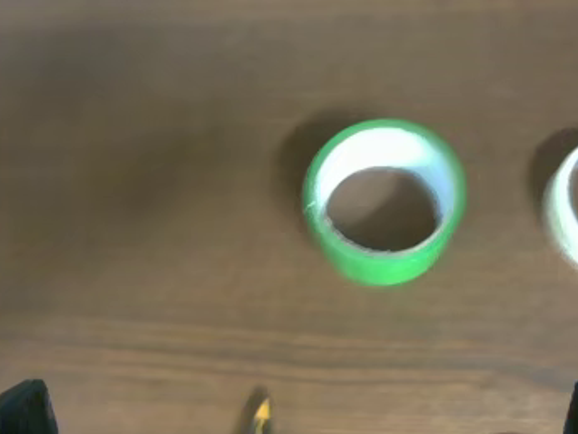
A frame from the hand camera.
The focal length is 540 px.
Advancing 0.34 m: do the gripper fingertips stop short of the green tape roll? (Y/N) N
Does the green tape roll lie to the left of the claw here? (Y/N) N
